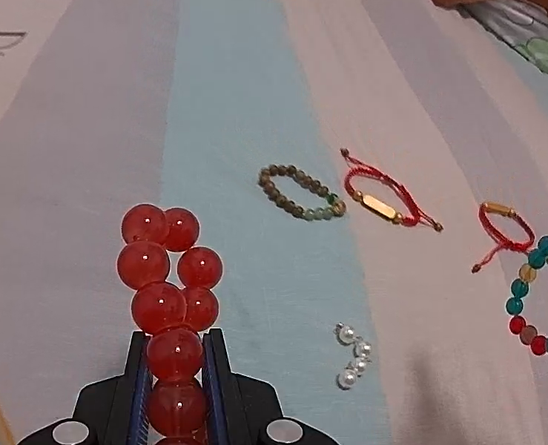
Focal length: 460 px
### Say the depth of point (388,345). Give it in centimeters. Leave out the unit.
29.6

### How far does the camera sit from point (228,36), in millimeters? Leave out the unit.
513

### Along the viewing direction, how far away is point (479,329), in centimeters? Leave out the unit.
32.5

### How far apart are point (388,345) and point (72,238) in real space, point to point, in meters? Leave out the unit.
0.226

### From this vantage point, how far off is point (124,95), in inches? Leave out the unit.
15.6

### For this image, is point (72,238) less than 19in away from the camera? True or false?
True.

